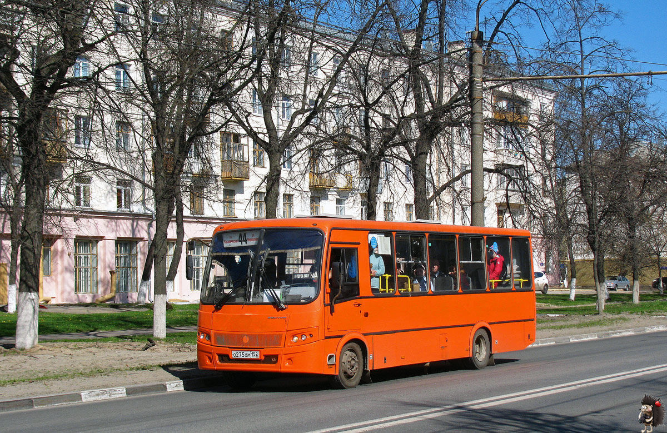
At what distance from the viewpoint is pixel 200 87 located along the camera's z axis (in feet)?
57.3

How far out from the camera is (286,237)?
37.5ft

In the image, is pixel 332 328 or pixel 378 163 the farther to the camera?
pixel 378 163

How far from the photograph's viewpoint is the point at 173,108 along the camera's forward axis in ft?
55.7

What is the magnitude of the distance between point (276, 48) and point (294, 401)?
11109mm

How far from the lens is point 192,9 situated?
16.0 m

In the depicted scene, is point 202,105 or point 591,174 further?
point 591,174

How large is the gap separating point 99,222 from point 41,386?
28.7 m

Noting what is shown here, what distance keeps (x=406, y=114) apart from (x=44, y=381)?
19.6 meters

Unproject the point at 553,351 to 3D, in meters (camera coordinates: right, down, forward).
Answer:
(5.70, 3.49, 18.08)

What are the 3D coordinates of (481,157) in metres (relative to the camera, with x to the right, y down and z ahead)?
(3.80, -1.51, 17.95)

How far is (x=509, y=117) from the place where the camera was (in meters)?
22.2

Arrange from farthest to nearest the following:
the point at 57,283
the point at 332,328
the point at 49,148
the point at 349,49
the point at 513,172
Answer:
the point at 57,283
the point at 513,172
the point at 349,49
the point at 49,148
the point at 332,328

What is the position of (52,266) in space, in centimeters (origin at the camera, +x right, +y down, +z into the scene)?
(-1485, 264, 3697)

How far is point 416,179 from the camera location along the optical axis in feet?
73.8

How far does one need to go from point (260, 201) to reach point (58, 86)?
2837 centimetres

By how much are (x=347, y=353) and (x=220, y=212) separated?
110 ft

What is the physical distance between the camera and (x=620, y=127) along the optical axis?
29.8 metres

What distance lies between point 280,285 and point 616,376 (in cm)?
604

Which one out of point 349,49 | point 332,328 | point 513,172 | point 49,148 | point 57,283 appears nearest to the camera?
point 332,328

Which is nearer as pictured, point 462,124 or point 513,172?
point 462,124

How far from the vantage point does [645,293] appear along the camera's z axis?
5797 cm

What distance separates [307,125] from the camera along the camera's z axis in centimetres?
1994
